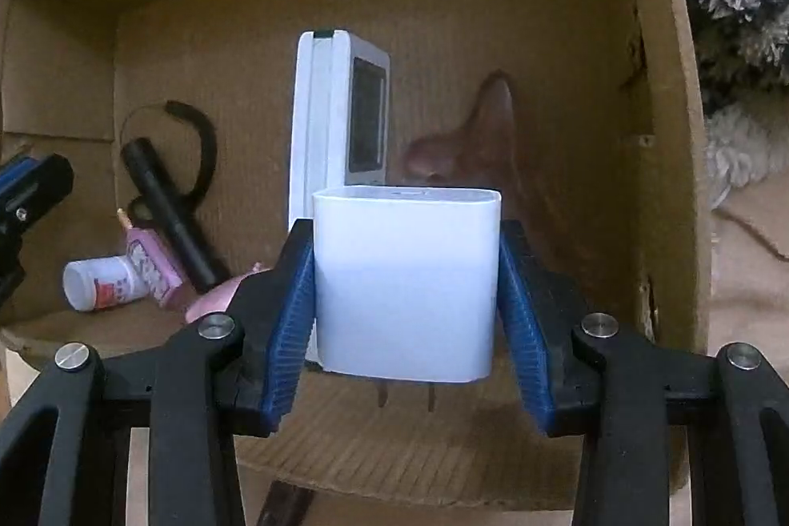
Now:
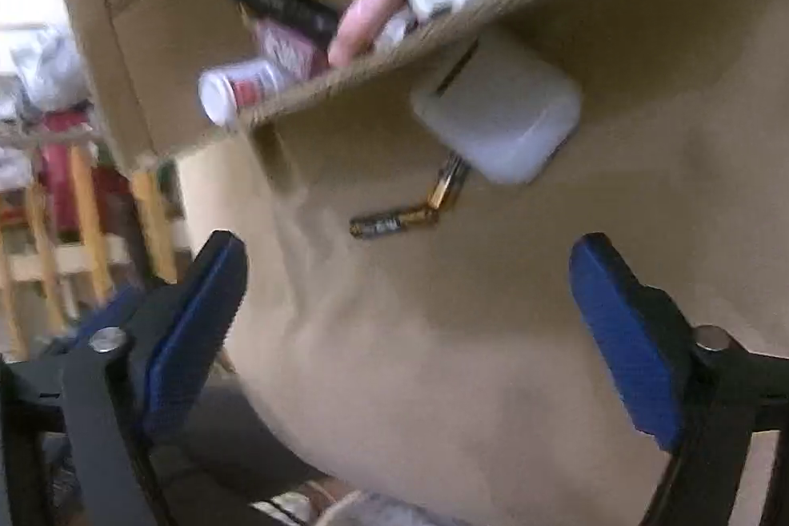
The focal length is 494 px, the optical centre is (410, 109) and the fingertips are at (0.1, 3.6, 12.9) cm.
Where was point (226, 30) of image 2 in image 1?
[101, 213]
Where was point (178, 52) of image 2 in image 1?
[51, 220]
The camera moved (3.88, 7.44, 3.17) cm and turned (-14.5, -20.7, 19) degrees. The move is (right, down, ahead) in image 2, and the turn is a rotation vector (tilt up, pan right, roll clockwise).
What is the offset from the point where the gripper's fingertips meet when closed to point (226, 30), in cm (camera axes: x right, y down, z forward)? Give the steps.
Same point in image 1: (101, 213)
Lens distortion: too large to triangulate
Depth by eye ≈ 26.5 cm
Right of the camera ≈ -10.5 cm
Down from the camera ≈ -4.5 cm
From the fingertips = (right, down, depth) - fingertips = (-10.5, -4.5, 26.5) - (0.1, 3.6, 12.9) = (-10.6, -8.1, 13.6) cm
Is that point where the fingertips would close? no
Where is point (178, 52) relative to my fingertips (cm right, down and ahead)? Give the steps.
Same point in image 1: (51, 220)
Lens distortion: too large to triangulate
Depth by eye ≈ 24.1 cm
Right of the camera ≈ -12.4 cm
Down from the camera ≈ -3.1 cm
From the fingertips = (right, down, depth) - fingertips = (-12.4, -3.1, 24.1) - (0.1, 3.6, 12.9) = (-12.5, -6.7, 11.2) cm
Is that point where the fingertips would close? no
